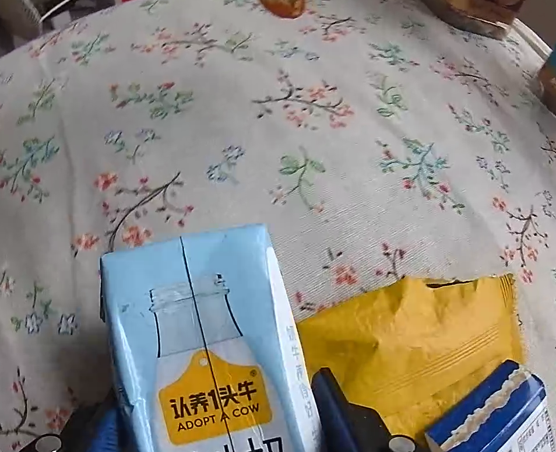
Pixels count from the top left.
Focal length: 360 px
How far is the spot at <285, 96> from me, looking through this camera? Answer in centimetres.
20.2 centimetres
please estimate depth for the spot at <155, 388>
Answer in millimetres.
82 millimetres
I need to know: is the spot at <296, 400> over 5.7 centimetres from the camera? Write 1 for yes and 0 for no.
1
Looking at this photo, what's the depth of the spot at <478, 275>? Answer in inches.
6.6 inches
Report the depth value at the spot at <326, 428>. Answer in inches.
3.5 inches
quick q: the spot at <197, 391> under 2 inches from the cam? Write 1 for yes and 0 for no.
0
